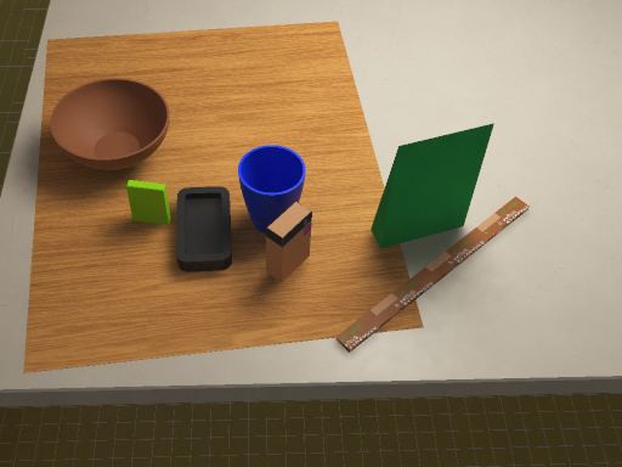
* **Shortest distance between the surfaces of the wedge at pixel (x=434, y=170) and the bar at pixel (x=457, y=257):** 0.011 m
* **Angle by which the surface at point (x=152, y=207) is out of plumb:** 0 deg
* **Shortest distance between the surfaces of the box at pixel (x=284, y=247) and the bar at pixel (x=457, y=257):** 0.077 m
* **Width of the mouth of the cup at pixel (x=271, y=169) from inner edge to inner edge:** 0.057 m
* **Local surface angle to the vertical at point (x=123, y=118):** 51 deg
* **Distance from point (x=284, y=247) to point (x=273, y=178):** 0.100 m
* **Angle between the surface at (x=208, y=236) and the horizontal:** 0 deg
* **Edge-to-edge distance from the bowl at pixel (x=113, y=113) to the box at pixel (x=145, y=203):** 0.033 m
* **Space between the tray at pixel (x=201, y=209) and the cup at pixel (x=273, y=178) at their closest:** 0.017 m
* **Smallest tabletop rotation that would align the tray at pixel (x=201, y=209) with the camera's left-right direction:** 85 deg
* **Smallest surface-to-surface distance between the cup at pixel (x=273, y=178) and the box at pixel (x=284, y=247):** 0.009 m
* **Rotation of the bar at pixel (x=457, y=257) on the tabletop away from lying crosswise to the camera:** 42 deg
